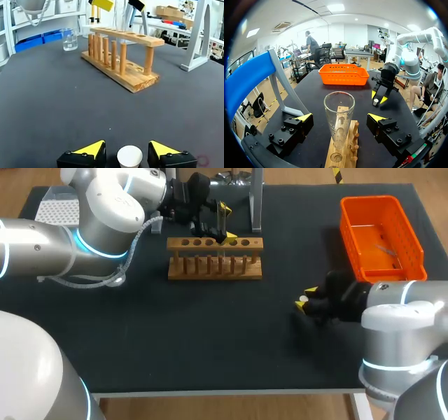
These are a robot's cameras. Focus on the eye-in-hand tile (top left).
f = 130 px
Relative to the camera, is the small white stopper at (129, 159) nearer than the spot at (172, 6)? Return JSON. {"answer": true}
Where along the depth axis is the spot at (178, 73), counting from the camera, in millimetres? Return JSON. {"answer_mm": 280}
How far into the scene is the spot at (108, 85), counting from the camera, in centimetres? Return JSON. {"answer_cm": 24.3}
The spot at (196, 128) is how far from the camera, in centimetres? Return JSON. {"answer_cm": 13.8}
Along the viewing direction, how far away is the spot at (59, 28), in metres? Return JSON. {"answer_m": 2.086}
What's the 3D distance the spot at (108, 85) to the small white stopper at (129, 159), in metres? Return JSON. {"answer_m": 0.164}
